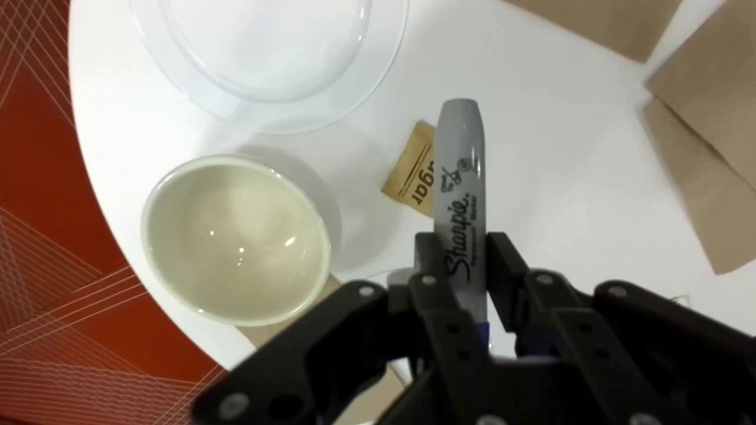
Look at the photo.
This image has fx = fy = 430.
Ignore everything else; how wide is the bowl at pixel 237,241? (in mm) Roughly is fine. Answer: 128
closer to camera: the gray marker or the bowl at pixel 237,241? Answer: gray marker
How far from the bowl at pixel 237,241 is the gray marker at pixel 460,139? (in mm) Roughly is fine. Answer: 237
